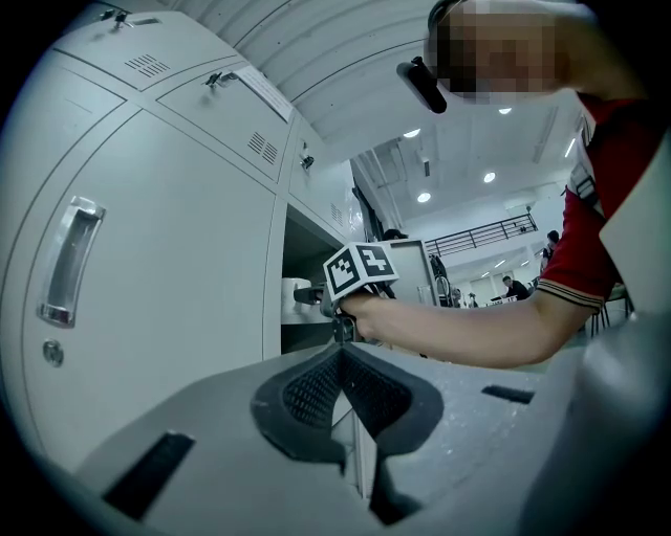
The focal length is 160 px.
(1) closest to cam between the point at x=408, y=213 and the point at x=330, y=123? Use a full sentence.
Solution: From the camera's viewpoint, the closer of the point at x=408, y=213 and the point at x=330, y=123 is the point at x=330, y=123.
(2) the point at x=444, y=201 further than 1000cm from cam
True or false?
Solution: false
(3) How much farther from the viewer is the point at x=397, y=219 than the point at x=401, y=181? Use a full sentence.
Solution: The depth gap between the point at x=401, y=181 and the farther point at x=397, y=219 is 130cm.
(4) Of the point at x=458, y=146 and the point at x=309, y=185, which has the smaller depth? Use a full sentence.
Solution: Between the point at x=458, y=146 and the point at x=309, y=185, the one that comes first in depth is the point at x=309, y=185.
